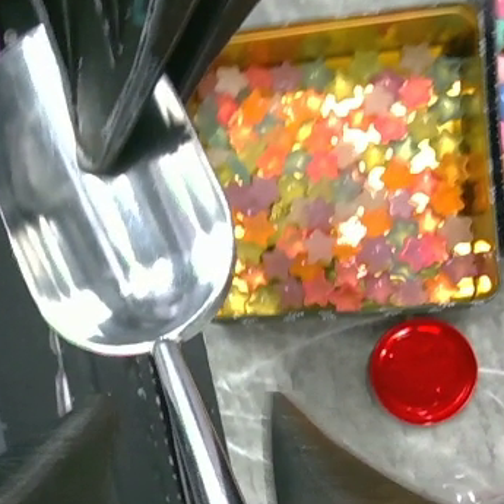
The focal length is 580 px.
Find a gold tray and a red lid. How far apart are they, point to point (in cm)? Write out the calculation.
Gold tray: pixel (358, 190), depth: about 36.2 cm
Red lid: pixel (422, 363), depth: about 35.6 cm
Offset across the image: about 11.5 cm
Depth offset = 36.2 - 35.6 = 0.6 cm
Distance = sqrt(offset across the image^2 + depth offset^2) = sqrt(11.5^2 + 0.6^2) = 11.5 cm
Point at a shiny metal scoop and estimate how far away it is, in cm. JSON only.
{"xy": [124, 256], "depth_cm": 17.3}
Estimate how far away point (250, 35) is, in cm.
34.4
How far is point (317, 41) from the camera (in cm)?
34.7
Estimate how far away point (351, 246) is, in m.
0.36
